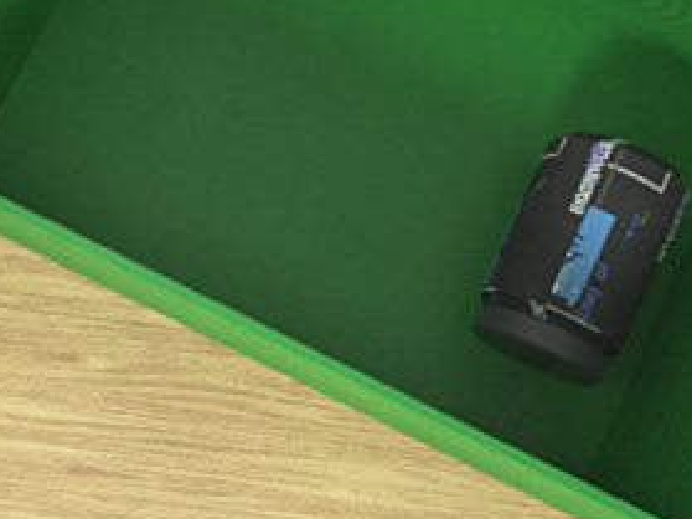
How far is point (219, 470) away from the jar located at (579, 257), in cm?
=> 21.6
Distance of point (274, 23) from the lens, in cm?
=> 67.7
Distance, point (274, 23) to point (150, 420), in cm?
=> 22.9
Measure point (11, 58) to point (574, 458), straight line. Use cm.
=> 36.6
